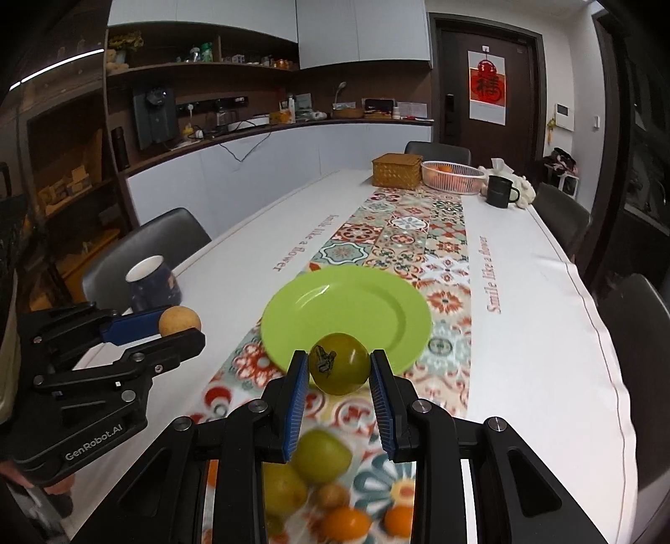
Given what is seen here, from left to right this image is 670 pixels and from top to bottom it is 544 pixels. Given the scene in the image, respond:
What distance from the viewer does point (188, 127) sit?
3.684 feet

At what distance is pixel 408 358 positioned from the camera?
0.267 metres

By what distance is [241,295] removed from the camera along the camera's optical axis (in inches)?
16.01

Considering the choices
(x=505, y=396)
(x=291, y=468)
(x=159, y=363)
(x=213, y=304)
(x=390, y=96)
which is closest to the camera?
(x=159, y=363)

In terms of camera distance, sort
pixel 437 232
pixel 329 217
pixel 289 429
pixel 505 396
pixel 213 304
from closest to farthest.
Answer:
pixel 289 429
pixel 505 396
pixel 213 304
pixel 437 232
pixel 329 217

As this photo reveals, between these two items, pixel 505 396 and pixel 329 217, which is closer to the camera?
pixel 505 396

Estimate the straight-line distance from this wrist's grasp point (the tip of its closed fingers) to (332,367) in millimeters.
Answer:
29

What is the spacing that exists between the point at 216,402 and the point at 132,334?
15.9cm

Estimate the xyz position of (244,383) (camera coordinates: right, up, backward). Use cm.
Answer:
(-10.9, -11.1, -27.2)

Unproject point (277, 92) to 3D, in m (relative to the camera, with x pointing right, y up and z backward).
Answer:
(-0.546, 1.736, -1.760)

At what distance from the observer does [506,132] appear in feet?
5.151

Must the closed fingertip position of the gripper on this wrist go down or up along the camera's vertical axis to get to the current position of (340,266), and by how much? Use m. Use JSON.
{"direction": "up", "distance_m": 0.071}

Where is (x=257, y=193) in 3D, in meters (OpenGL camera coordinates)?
(-0.468, 0.543, -1.368)

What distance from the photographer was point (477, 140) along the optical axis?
5.714 feet

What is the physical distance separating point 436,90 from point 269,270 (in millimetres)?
2052

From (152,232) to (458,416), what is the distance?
0.688 metres

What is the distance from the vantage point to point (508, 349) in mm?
281

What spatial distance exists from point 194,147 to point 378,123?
1319mm

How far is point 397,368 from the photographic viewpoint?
0.846 feet

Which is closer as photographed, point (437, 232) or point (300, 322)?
point (300, 322)

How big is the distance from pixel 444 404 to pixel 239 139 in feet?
4.603

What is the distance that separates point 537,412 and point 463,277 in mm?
262

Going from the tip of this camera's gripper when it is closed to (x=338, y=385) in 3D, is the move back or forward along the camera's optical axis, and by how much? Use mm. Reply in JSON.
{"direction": "back", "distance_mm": 27}

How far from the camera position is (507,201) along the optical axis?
686mm

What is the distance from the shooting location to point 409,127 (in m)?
1.559

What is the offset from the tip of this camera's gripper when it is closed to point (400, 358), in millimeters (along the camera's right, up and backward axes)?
(66, -41, -141)
